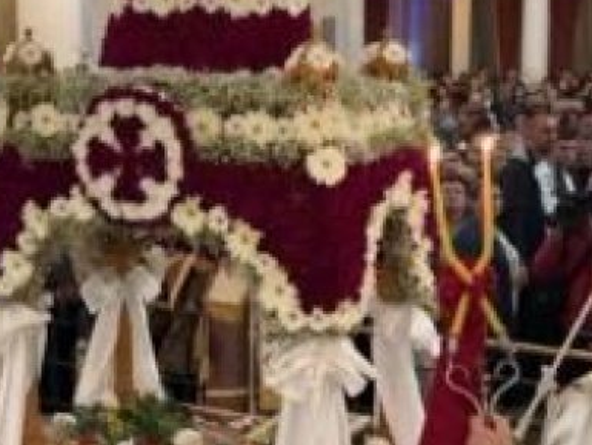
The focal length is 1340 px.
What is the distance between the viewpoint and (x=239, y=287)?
618 cm

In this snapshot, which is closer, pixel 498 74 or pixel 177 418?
pixel 177 418

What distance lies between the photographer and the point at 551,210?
768 centimetres

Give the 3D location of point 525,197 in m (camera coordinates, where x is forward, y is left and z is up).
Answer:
(7.02, -1.17, 0.13)

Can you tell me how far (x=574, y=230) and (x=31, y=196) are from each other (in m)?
3.08

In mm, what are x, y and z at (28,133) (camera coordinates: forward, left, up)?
(3713, 748, 248)

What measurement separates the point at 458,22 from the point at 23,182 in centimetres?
1896

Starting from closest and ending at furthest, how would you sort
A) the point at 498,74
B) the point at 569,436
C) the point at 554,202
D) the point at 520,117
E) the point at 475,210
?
the point at 569,436 < the point at 475,210 < the point at 554,202 < the point at 520,117 < the point at 498,74

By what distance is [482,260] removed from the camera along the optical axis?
10.0ft

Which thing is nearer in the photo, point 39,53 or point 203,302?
point 39,53

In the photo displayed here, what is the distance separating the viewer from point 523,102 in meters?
14.0

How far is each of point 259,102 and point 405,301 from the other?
98 cm

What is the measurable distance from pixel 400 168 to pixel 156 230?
69cm

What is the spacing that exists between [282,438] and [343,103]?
88 cm

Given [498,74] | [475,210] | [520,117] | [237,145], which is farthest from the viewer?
[498,74]

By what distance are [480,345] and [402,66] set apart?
43.3 inches

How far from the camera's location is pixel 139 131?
348cm

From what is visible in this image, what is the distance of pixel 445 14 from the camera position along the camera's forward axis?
22303 mm

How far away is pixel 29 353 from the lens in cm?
397

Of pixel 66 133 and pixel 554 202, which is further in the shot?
pixel 554 202

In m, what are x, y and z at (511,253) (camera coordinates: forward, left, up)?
(6.51, -1.02, -0.14)

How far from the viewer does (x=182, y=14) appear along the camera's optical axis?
3.60 meters

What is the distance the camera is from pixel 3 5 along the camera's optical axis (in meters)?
22.2
